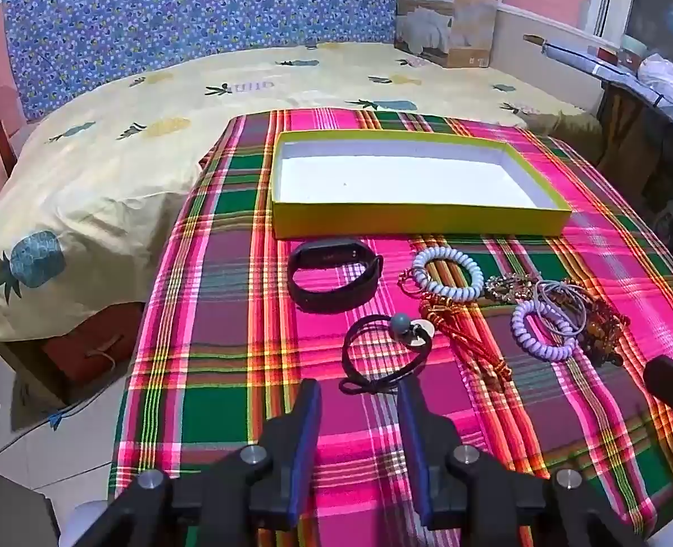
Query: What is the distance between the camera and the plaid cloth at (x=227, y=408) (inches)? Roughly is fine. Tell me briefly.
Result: Seen from the camera, the plaid cloth at (x=227, y=408) lies at a depth of 7 in.
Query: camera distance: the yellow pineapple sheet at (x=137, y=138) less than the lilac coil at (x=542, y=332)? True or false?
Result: false
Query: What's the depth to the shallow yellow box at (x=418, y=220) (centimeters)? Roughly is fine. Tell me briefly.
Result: The range from the camera to the shallow yellow box at (x=418, y=220) is 27 cm.
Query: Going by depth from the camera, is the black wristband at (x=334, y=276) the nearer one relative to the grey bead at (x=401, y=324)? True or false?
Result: false
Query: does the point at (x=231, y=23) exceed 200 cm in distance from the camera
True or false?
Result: false
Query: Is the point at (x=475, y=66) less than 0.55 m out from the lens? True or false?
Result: false
